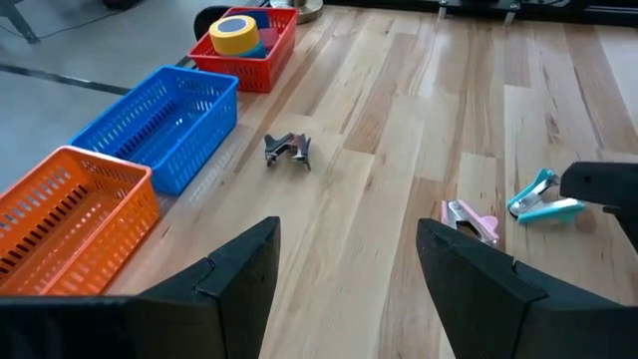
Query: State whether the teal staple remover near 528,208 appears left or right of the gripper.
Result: Right.
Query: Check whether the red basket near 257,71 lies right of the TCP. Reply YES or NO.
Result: NO.
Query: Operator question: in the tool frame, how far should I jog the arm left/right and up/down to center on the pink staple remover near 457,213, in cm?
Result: Right: 10.9 centimetres and down: 6.7 centimetres.
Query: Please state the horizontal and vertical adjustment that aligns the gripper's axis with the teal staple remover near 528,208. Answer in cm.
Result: Right: 17.6 centimetres and down: 6.5 centimetres.
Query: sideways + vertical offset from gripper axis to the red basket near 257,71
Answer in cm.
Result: Left: 9.3 centimetres and up: 4.9 centimetres.
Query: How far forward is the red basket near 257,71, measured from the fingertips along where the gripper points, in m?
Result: Around 0.342 metres.
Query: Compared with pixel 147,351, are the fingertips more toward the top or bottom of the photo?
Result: Top.
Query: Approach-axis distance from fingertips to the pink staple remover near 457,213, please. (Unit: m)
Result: Around 0.162 metres.
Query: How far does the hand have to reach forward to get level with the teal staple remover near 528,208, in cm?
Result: Around 16.7 centimetres.
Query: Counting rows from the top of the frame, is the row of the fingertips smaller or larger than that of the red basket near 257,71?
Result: Larger.
